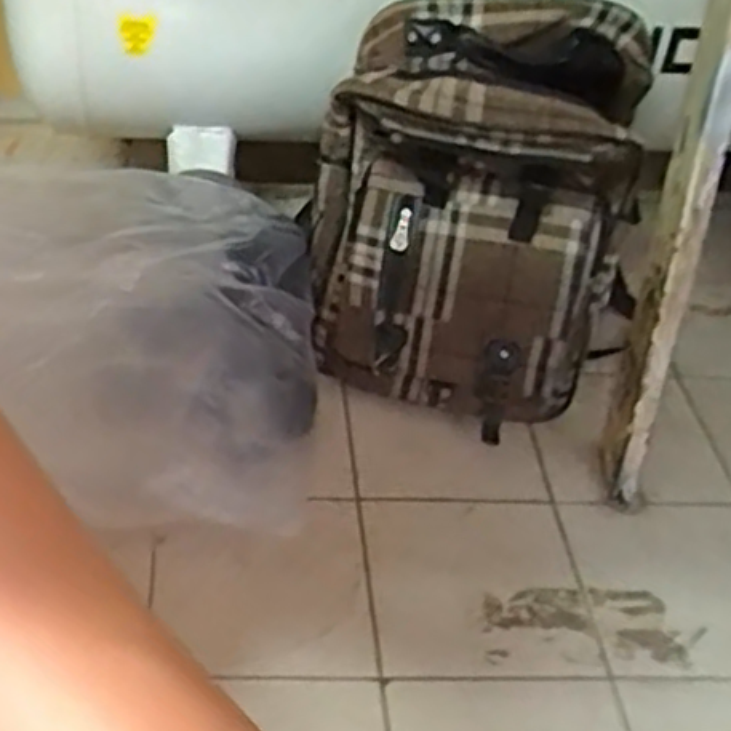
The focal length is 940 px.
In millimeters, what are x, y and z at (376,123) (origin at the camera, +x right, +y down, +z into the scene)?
(9, -218, 873)

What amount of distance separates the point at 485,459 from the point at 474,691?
0.262 metres

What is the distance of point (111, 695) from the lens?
18.2 centimetres

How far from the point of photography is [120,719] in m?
0.181

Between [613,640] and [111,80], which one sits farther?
[111,80]

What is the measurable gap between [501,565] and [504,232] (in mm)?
328

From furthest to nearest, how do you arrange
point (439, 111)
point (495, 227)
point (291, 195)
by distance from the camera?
point (291, 195) > point (495, 227) > point (439, 111)

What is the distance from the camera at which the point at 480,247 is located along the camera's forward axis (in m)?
0.967

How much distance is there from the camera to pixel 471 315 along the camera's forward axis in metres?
0.976

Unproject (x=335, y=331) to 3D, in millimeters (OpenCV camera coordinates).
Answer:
(-34, -36, 1017)

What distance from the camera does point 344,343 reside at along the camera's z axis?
1010mm

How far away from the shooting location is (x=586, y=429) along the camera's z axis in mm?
1033

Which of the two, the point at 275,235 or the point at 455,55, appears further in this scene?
the point at 275,235

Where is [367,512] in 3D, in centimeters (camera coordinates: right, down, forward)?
(0.1, 14.4, 92.2)

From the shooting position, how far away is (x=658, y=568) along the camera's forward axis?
899 millimetres

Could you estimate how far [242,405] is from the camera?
86.7 cm

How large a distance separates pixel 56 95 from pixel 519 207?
500mm

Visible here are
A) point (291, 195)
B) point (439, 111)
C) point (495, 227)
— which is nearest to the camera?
point (439, 111)

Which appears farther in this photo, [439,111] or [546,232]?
[546,232]

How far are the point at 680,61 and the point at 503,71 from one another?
239 mm

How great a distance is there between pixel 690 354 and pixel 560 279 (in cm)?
26.0

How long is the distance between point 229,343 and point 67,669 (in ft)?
2.330

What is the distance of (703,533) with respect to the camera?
945mm
